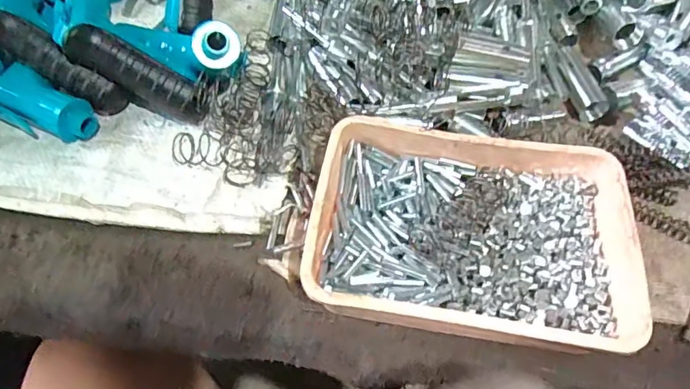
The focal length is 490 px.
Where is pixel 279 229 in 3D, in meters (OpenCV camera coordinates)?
(-0.046, 0.025, 0.344)

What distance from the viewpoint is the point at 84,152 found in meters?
0.377

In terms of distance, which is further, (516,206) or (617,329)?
(516,206)

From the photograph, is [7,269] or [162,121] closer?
[7,269]

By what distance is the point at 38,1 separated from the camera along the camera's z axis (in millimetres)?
392

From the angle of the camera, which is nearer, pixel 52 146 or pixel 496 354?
pixel 496 354

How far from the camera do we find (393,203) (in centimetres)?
33.8

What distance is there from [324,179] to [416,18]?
17.2 centimetres

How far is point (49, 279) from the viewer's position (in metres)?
0.318

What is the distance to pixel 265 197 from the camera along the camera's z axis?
36.0cm

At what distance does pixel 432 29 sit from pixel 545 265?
8.12 inches

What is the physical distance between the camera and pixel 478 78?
14.50 inches

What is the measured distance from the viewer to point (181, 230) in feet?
1.117

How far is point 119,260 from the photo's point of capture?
1.075 ft

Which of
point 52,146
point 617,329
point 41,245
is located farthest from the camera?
point 52,146

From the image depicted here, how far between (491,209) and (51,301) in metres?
0.300

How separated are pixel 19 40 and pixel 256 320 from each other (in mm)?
267

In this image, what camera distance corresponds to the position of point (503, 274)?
31.8cm

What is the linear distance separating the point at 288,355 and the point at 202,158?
0.163 m

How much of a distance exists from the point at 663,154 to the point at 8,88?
1.666ft

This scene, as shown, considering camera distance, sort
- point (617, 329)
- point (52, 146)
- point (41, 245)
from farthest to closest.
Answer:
1. point (52, 146)
2. point (41, 245)
3. point (617, 329)

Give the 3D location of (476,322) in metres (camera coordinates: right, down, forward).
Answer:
(0.080, 0.078, 0.300)

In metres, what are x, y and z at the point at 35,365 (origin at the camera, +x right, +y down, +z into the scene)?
(-0.267, 0.147, 0.423)
